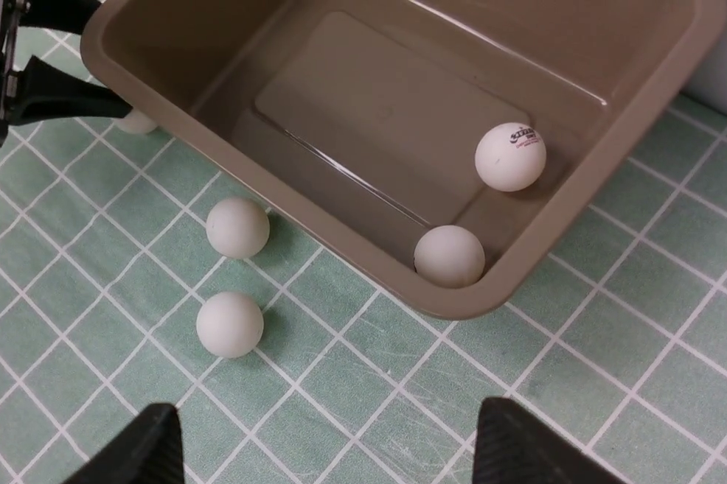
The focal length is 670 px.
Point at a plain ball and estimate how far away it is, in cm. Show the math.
Pixel: (228, 323)
Edge pixels: (196, 325), (263, 325)
Size in the image = 263 - 196 = 67 px
Physical size ≈ 4.0 cm
Distance = focal length · physical size / size in the image = 670 · 4.0 / 67 = 40.0 cm
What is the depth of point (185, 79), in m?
0.467
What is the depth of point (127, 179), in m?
0.480
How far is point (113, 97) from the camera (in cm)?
43.2
